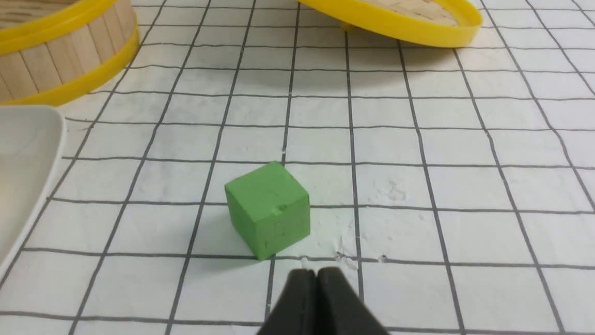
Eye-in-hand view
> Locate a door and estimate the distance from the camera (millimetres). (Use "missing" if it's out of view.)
missing
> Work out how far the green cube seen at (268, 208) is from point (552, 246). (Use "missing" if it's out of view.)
around 164 millimetres
